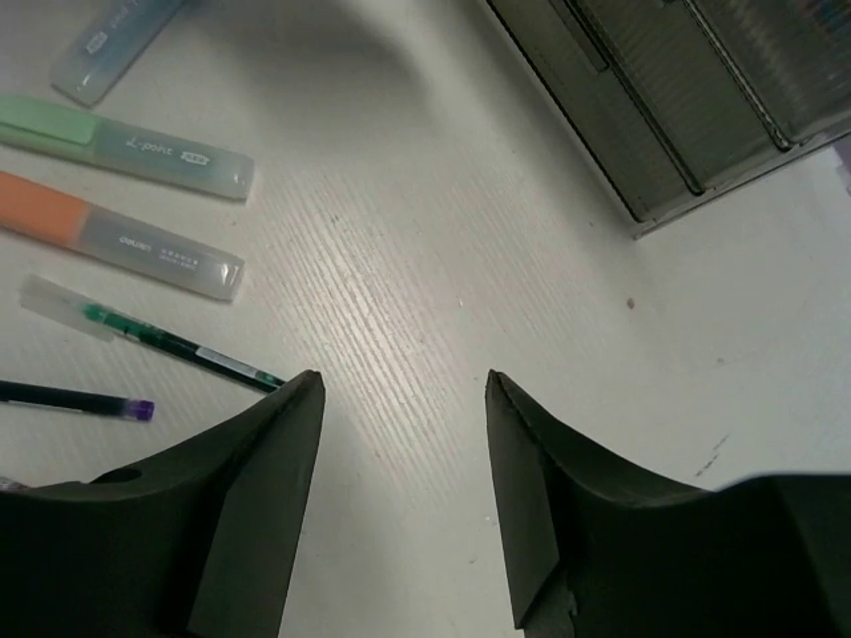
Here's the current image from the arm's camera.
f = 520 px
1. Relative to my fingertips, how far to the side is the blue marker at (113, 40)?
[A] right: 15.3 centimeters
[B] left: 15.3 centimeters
[B] left: 15.3 centimeters
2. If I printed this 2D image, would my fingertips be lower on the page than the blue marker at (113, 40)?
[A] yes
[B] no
[A] yes
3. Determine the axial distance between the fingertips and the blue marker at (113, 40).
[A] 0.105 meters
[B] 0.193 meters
[B] 0.193 meters
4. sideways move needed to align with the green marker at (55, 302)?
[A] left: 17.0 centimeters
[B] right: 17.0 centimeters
[A] left: 17.0 centimeters
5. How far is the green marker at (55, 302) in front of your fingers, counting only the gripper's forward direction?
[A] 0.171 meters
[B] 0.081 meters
[B] 0.081 meters
